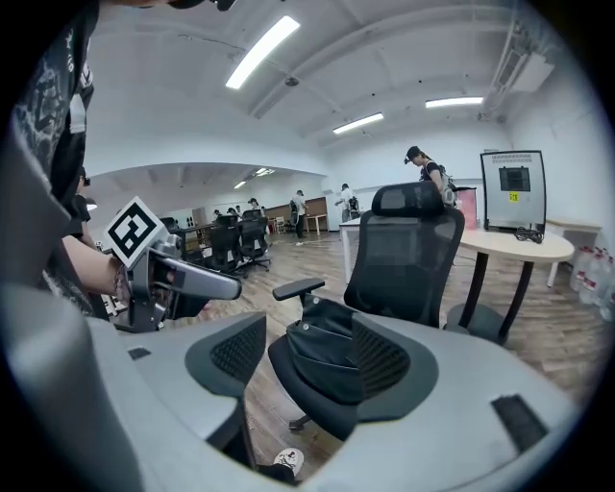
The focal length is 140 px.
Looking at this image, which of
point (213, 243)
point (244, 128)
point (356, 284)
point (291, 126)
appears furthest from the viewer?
point (291, 126)

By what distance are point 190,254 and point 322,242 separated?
3252mm

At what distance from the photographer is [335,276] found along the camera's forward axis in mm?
2046

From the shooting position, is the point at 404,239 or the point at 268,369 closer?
the point at 404,239

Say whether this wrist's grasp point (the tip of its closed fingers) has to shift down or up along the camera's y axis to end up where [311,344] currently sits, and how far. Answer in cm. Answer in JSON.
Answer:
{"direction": "down", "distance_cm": 24.9}

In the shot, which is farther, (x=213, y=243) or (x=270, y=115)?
(x=270, y=115)

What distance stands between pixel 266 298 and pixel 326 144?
5.050 m

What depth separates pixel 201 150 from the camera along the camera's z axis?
210.5cm

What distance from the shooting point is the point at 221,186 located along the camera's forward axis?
188.69 inches

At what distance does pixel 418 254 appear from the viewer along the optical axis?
54.8 cm

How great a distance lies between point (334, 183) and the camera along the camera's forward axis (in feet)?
16.444

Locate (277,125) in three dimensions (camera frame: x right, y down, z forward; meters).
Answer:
(-0.841, -3.106, 3.250)

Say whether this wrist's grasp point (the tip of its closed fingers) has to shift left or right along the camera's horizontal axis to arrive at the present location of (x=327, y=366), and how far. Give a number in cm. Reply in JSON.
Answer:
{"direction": "right", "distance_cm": 5.7}

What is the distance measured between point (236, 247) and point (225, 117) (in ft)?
9.233

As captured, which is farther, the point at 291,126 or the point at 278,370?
the point at 291,126

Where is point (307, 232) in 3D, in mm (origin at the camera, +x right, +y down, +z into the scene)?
(-23, -363, 5977)

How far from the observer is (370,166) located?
161.65 inches

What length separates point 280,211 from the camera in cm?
556.0

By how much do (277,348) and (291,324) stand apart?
139 mm

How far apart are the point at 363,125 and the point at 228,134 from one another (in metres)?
3.570

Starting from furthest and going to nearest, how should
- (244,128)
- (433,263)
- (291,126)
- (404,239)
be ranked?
(291,126) > (244,128) > (404,239) > (433,263)

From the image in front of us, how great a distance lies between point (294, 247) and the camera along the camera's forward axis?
4085 mm

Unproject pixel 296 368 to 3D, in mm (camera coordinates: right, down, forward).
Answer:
(-38, 399, 365)

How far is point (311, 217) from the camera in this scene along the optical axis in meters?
5.473

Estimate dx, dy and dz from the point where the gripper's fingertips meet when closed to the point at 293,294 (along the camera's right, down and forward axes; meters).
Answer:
(-0.053, 0.163, 0.452)

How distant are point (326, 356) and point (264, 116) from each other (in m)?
4.355

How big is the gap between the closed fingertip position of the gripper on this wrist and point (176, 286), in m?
0.147
